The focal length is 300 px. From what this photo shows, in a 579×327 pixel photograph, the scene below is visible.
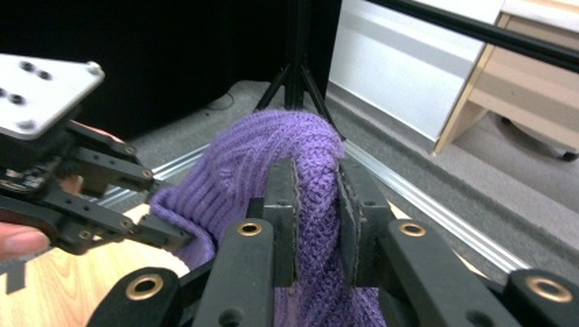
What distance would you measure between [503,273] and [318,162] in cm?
126.1

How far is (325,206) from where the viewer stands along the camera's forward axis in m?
0.094

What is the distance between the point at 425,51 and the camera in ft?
4.140

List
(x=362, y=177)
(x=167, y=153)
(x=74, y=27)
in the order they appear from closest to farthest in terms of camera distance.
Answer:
(x=362, y=177), (x=74, y=27), (x=167, y=153)

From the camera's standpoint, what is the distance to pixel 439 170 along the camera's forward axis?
4.555 feet

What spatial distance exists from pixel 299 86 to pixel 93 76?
143.3 centimetres

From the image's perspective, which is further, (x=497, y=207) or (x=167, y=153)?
(x=167, y=153)

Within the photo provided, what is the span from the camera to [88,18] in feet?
3.353

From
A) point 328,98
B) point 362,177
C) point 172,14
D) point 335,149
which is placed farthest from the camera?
point 328,98

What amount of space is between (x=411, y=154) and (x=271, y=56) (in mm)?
932

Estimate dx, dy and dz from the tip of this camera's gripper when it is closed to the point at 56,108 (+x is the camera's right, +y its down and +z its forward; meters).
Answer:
(-0.123, -0.034, 0.033)

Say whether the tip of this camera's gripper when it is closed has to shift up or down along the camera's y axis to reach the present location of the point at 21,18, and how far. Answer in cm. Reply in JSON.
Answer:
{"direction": "up", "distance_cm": 45.5}

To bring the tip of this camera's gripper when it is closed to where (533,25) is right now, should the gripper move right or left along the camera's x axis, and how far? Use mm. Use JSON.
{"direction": "right", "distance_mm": 786}

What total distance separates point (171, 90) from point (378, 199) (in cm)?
150.4

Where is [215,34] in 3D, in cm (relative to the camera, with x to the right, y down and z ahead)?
(-35.0, -60.9, 139.9)

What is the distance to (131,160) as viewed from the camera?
0.730 feet

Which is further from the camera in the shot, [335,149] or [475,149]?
[475,149]

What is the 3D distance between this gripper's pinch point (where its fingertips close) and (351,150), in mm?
1400

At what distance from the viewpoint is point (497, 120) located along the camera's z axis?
166.7 centimetres

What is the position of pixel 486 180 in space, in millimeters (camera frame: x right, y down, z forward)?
(906, 80, 1351)

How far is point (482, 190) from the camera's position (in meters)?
1.309

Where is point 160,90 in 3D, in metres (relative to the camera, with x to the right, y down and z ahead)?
(-0.597, -0.338, 1.374)

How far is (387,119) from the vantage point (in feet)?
5.174

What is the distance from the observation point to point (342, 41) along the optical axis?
5.153 ft

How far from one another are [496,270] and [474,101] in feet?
2.201

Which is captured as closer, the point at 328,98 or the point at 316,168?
the point at 316,168
